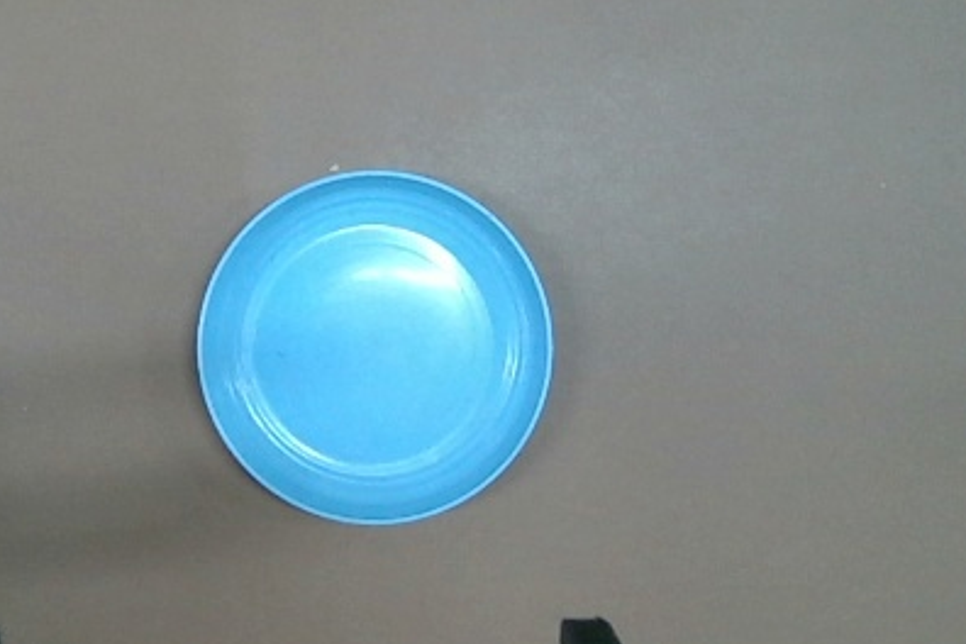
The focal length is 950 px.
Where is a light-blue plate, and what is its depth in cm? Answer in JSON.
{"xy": [374, 325], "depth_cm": 54.3}
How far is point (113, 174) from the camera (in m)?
0.550
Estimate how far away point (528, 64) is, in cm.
54.3
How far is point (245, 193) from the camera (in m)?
0.548
